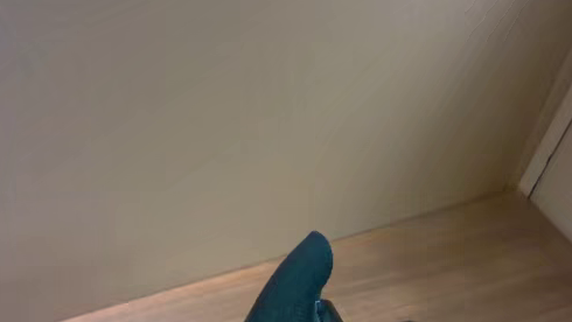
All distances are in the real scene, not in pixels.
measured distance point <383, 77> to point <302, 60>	0.13 m
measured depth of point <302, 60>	0.49 m
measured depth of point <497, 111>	0.63 m
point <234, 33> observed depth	0.45 m
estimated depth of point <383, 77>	0.53 m
